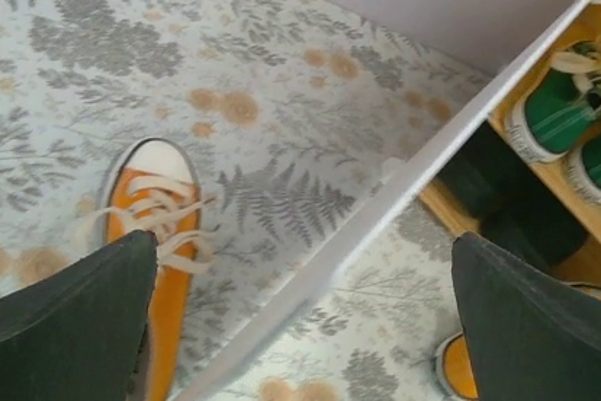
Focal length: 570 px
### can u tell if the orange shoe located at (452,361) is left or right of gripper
right

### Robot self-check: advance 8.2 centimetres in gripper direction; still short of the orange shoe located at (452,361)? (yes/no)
yes

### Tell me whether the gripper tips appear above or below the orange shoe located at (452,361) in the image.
above

